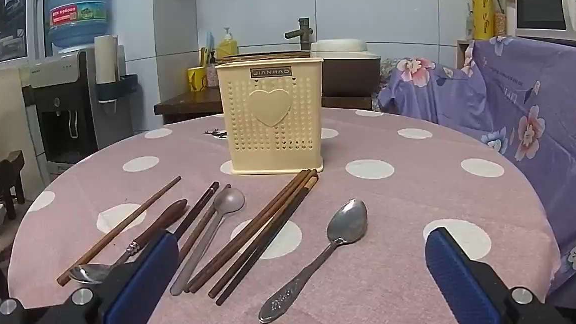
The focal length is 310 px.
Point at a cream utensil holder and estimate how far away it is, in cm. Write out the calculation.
Pixel: (271, 98)
Endpoints: (269, 59), (270, 173)
Span in pixels = √((270 - 269)² + (173 - 59)²) = 114 px
Physical span ≈ 15.8 cm
Depth = focal length × physical span / span in pixels = 310 × 15.8 / 114 = 43.0 cm
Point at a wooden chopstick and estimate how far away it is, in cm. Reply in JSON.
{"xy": [274, 205], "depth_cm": 33.8}
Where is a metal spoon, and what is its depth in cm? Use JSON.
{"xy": [347, 227], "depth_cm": 27.7}
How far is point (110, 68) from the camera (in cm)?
88.4
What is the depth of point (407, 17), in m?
1.298
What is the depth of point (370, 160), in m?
0.461
